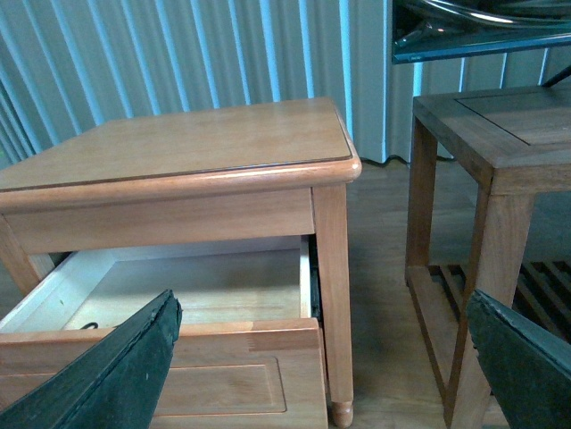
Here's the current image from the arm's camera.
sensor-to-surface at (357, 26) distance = 133 centimetres
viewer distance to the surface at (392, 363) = 70 centimetres
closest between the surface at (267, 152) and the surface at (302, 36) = the surface at (267, 152)
